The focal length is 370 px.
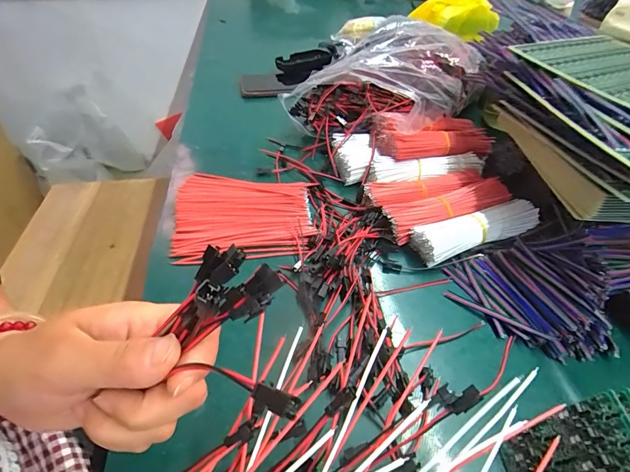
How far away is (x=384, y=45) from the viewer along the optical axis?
0.511 metres

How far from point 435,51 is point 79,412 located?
1.771ft

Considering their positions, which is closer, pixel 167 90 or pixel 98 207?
pixel 98 207

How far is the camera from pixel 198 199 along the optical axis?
421 millimetres

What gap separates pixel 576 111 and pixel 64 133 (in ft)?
5.420

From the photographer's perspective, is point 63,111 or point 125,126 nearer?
point 63,111

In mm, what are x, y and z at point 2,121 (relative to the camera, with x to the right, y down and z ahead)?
(-1125, -412, 1327)

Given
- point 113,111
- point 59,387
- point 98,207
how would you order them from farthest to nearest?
1. point 113,111
2. point 98,207
3. point 59,387

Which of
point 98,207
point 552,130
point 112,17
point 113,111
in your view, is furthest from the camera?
point 113,111

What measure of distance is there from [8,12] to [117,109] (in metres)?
0.432

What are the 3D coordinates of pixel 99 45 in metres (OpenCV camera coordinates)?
(-0.803, -0.709, 1.376)

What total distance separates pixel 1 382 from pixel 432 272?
336mm

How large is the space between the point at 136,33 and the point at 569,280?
1592 mm

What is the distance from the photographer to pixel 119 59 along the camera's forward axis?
1.406 metres

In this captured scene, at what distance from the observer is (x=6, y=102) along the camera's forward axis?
1.328 meters

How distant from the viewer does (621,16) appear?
1.758 ft

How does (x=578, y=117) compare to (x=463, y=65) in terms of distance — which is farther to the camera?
(x=463, y=65)

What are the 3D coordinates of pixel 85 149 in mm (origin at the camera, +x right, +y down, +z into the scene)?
(-887, -333, 1424)

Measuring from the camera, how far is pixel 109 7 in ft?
4.353

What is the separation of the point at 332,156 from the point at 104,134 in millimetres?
1383

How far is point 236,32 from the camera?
1.233 metres

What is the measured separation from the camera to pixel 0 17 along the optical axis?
124.3 centimetres

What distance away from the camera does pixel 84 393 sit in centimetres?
17.1
